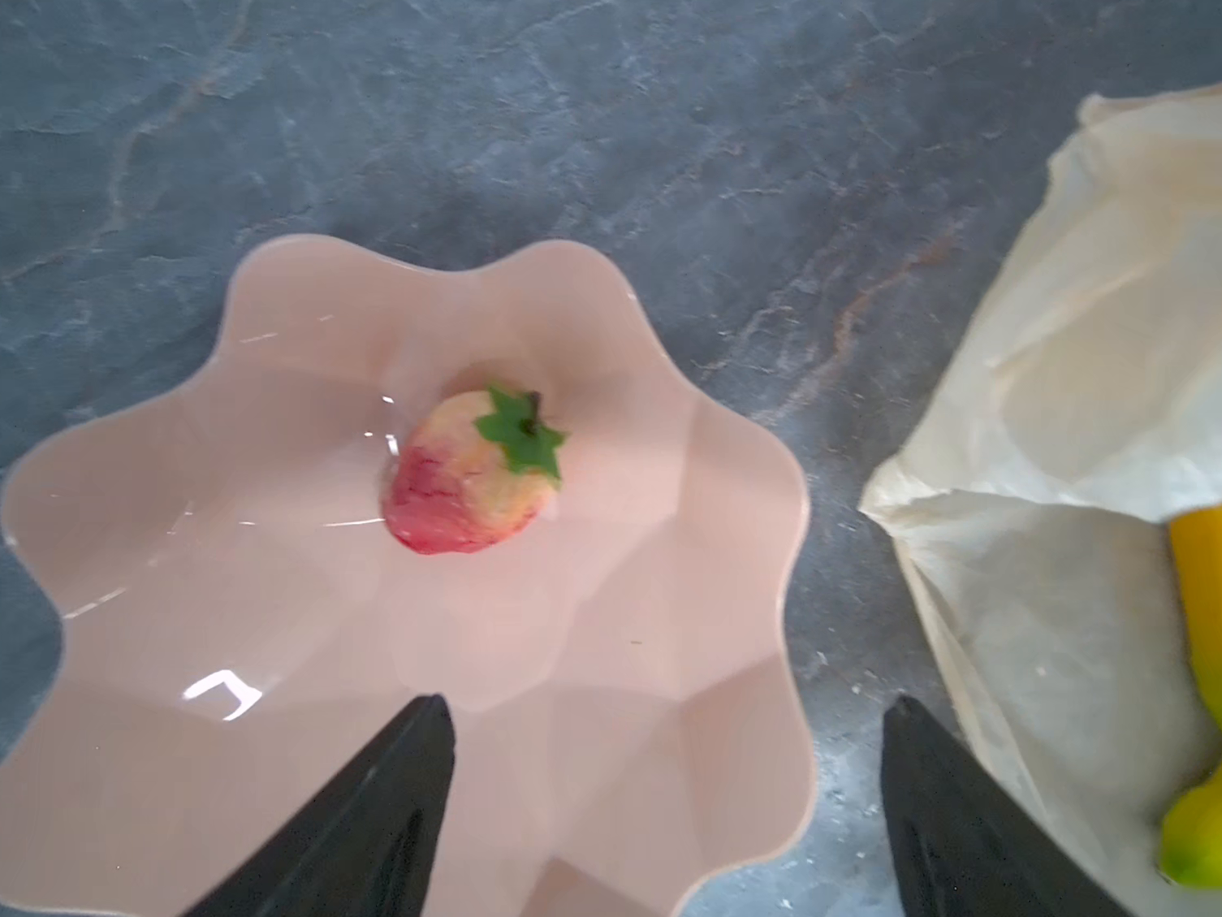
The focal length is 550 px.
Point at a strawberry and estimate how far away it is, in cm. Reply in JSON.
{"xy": [475, 480], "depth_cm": 17.9}
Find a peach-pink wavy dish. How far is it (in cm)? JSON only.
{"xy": [258, 625], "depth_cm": 20.2}
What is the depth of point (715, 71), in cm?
26.4
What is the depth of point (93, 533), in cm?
17.1
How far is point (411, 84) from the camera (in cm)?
25.0
